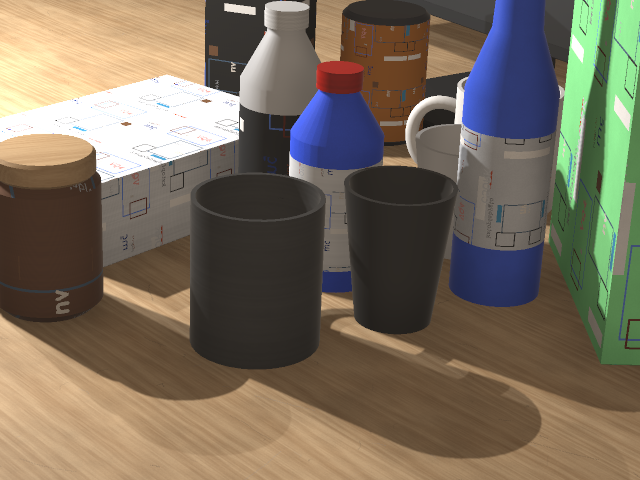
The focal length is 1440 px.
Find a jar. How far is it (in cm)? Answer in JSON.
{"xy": [50, 227], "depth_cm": 85.7}
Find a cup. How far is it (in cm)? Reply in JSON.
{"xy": [397, 244], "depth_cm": 85.9}
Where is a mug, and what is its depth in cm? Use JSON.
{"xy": [256, 269], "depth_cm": 81.6}
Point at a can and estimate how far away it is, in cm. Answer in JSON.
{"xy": [388, 59], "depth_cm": 118.4}
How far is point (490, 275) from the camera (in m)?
0.925
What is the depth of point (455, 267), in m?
0.943
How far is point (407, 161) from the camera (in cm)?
118.4
